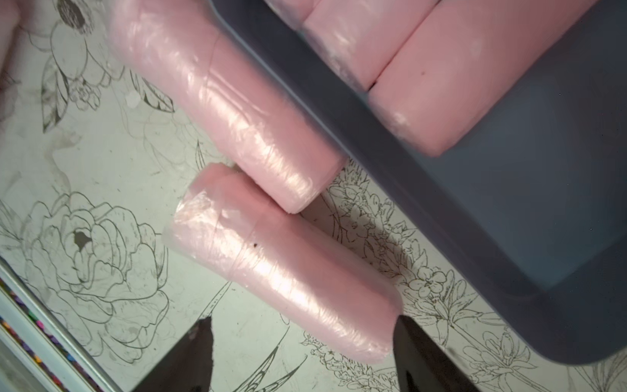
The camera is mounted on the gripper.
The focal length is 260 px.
The distance between the lens and the spot at (x=415, y=73) is 4 in.
The distance from the camera to the spot at (x=482, y=14) is 4 in.
The z-distance from the camera to the spot at (x=257, y=71) is 5 in.
As the crow flies, the spot at (x=482, y=14) to the spot at (x=55, y=78) is 10 in.
In camera coordinates, the spot at (x=55, y=78) has a depth of 7 in.
Along the camera's viewing axis, the spot at (x=210, y=318) is 8 in out.
